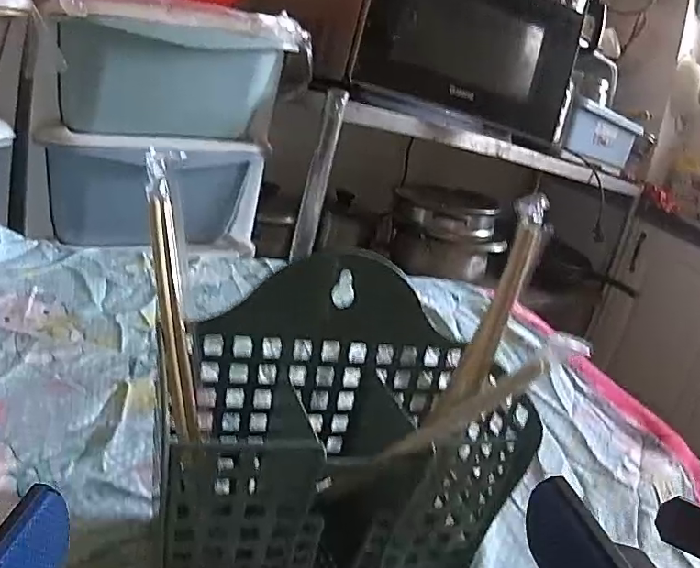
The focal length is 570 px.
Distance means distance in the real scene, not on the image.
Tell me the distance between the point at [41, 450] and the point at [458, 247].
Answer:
Estimated: 91.9 cm.
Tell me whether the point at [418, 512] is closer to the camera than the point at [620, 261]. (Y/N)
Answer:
Y.
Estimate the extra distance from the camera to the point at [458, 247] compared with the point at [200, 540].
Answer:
Around 89.1 cm deeper.
